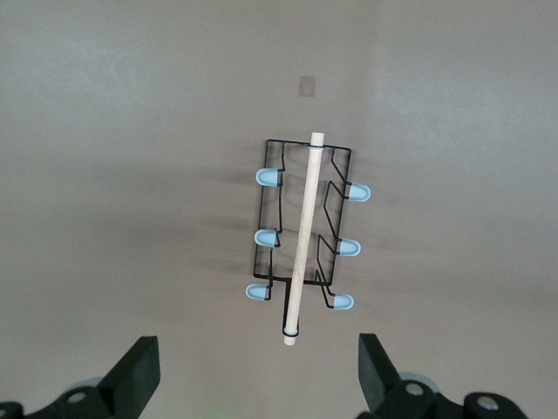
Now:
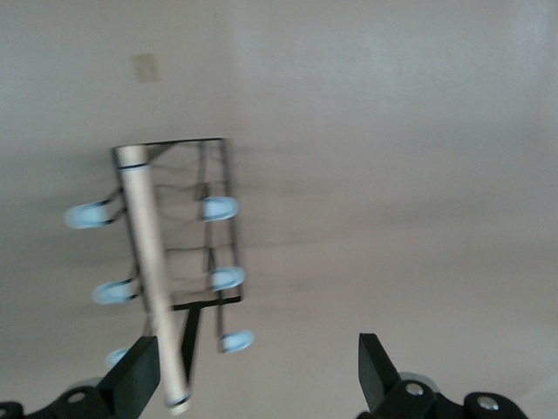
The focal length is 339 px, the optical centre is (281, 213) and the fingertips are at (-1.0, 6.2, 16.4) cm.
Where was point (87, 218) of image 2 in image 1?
[267, 179]
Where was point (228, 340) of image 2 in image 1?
[337, 299]
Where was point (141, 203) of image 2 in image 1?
[314, 174]
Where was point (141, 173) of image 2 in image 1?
[319, 152]
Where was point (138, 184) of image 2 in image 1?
[315, 160]
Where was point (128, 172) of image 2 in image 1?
[313, 149]
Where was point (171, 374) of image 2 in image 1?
[292, 312]
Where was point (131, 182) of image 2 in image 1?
[312, 158]
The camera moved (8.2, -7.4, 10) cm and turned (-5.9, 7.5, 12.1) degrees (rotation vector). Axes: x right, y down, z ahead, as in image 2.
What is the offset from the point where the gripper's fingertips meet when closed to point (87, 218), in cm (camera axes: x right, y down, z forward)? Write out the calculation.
In image 1: (267, 179)
Lens distortion: small
Corrected for the turn = (267, 179) rotated by (5.9, -7.5, -12.1) degrees = (211, 151)
Disparity in x = 211 - 87 = 124 px
Pixels from centre = 211 - 281 = -70 px
Depth = (focal length × move right - pixels from centre × move ahead) / disparity = (339 × 8.2 - (-70) × 10) / 124 = (2779.8 - (-700)) / 124 = 3479.8 / 124 = 28.1 cm
Right of the camera ≈ -16.3 cm
Down from the camera ≈ 0.4 cm
Offset = (right, down, depth) - fingertips = (-16.3, 0.4, 28.1) - (-1.0, 6.2, 16.4) = (-15.3, -5.8, 11.7) cm
Between the fingers? no
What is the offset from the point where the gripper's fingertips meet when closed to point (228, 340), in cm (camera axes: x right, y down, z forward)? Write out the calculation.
In image 1: (337, 299)
Lens distortion: small
Corrected for the turn = (337, 299) rotated by (5.9, -7.5, -12.1) degrees = (304, 253)
Disparity in y = 253 - 340 = -87 px
Pixels from centre = 253 - 213 = 40 px
Depth = (focal length × move down - pixels from centre × move ahead) / disparity = (339 × (-7.4) - 40 × 10) / (-87) = (-2508.6 - 400) / (-87) = -2908.6 / (-87) = 33.4 cm
Right of the camera = (x - centre x) × depth / focal length = (228 - 281) × 33.4 / 339 = -5.2 cm
Down from the camera = (y - centre y) × depth / focal length = (340 - 213) × 33.4 / 339 = 12.5 cm
Offset = (right, down, depth) - fingertips = (-5.2, 12.5, 33.4) - (-1.0, 6.2, 16.4) = (-4.2, 6.3, 17.0) cm
Between the fingers? no
